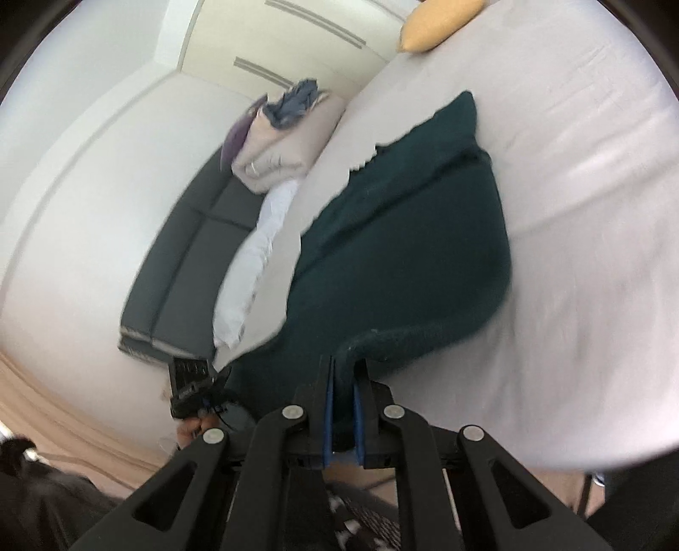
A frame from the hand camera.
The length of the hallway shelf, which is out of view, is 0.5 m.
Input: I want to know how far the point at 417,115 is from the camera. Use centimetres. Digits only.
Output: 40
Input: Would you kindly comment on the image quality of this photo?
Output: The photo is rather soft and slightly blurry, with strong wide-angle distortion.
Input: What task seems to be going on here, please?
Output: A dark green cloth seems to be being folded or spread out on a bed.
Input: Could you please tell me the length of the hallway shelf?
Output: The hallway shelf is 0.5 m long.
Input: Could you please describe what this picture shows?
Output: A wide-angle, tilted view shows a gripper holding a dark green cloth over a bed with a pale sheet, with a grey headboard, bedding and a yellow cushion nearby.
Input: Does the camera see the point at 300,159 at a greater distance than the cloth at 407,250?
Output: Yes.
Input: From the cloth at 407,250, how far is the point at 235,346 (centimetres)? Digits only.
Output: 91
